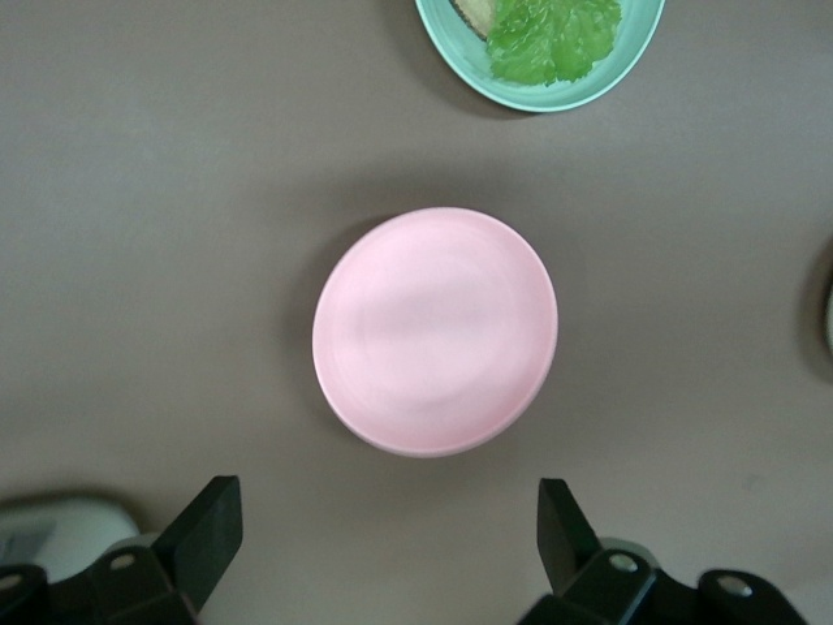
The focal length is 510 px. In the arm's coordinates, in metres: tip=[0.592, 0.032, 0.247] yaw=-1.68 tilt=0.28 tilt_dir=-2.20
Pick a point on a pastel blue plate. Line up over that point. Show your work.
Pastel blue plate: at (456, 39)
Where the gripper would land: (332, 334)
Gap right in the image ≈ 0.100 m
Gap up in the image ≈ 0.211 m
Image right, in the arm's axes = (cos(yaw), sin(yaw)) = (cos(-1.68), sin(-1.68)) = (-0.109, -0.994)
Image up, in the arm's axes = (-sin(yaw), cos(yaw)) = (0.994, -0.109)
Move = gap right × image right + gap up × image up = 0.100 × (-0.109, -0.994) + 0.211 × (0.994, -0.109) = (0.199, -0.122) m
Target = tip + move = (0.592, 0.032) + (0.199, -0.122) = (0.791, -0.090) m
Length of the move = √(0.199² + (-0.122)²) = 0.233 m
Lined up before the move (within 0.02 m)? 0.233 ≥ 0.02, so no
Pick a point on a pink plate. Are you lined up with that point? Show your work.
Pink plate: at (435, 331)
Where the gripper would land: (332, 334)
Gap right in the image ≈ 0.084 m
Gap up in the image ≈ -0.007 m
Image right, in the arm's axes = (cos(yaw), sin(yaw)) = (cos(-1.68), sin(-1.68)) = (-0.109, -0.994)
Image up, in the arm's axes = (-sin(yaw), cos(yaw)) = (0.994, -0.109)
Move = gap right × image right + gap up × image up = 0.084 × (-0.109, -0.994) + (-0.007) × (0.994, -0.109) = (-0.016, -0.083) m
Target = tip + move = (0.592, 0.032) + (-0.016, -0.083) = (0.576, -0.051) m
Length of the move = √((-0.016)² + (-0.083)²) = 0.085 m
Lined up (within 0.02 m)? 0.085 ≥ 0.02, so no
